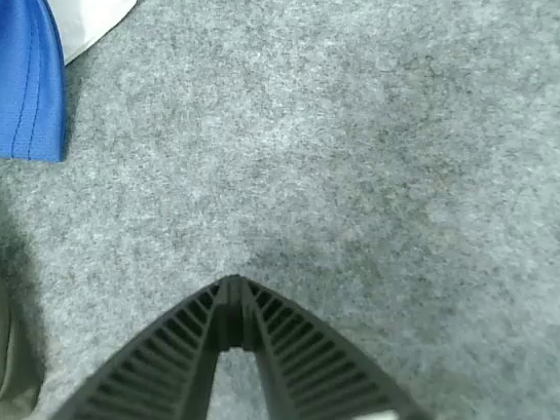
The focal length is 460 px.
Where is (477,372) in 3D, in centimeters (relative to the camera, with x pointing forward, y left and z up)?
(14.0, -5.8, -4.8)

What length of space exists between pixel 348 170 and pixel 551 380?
8.8 cm

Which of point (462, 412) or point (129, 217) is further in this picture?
point (129, 217)

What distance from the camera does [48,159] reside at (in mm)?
168

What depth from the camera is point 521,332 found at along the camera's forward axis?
143 mm

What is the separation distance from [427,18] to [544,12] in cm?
4.2

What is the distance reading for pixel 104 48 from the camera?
18.5cm

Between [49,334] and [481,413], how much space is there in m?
0.137

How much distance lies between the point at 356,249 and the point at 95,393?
0.314 feet

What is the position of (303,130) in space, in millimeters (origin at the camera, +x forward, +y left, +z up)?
(168, -9, 29)

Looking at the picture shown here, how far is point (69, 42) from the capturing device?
18.5 centimetres

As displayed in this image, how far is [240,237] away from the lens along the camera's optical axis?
0.159 m

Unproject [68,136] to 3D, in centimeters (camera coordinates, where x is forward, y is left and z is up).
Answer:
(17.5, 8.0, 2.8)

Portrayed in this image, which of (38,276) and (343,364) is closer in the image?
(343,364)

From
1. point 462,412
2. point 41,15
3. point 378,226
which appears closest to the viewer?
point 462,412

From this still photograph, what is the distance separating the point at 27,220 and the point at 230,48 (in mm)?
99

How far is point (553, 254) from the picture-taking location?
0.149 metres

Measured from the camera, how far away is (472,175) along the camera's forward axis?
15.9 centimetres

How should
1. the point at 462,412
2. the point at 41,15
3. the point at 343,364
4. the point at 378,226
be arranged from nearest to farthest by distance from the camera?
the point at 343,364, the point at 462,412, the point at 378,226, the point at 41,15

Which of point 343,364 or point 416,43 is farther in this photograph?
point 416,43

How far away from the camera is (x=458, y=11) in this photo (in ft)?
0.579

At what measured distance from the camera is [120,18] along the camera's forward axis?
187 mm

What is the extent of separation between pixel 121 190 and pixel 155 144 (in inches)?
0.83
